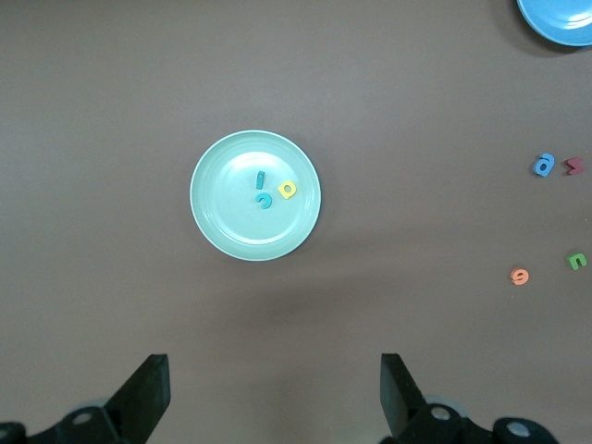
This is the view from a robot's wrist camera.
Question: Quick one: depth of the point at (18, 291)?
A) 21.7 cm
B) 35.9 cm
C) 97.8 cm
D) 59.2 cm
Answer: D

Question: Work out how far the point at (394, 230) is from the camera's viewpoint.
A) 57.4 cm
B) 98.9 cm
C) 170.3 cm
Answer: A

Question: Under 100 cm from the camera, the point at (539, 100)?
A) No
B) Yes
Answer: B

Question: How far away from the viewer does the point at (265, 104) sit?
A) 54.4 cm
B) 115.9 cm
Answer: A

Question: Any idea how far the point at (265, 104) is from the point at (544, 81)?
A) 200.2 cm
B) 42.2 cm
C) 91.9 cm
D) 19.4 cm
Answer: B

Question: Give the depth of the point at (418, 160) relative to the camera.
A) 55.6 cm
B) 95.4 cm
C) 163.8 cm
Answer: A

